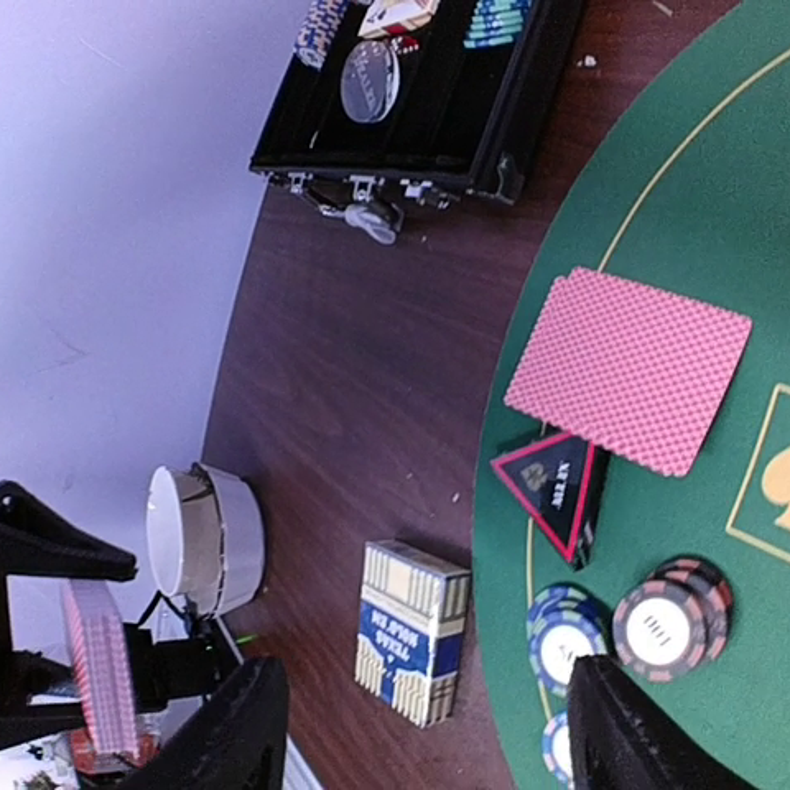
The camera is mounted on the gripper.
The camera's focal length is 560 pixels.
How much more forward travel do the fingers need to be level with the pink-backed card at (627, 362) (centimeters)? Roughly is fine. 13 cm.
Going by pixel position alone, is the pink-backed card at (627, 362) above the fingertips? Yes.
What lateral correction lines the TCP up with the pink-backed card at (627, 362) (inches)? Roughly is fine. 3 in right.
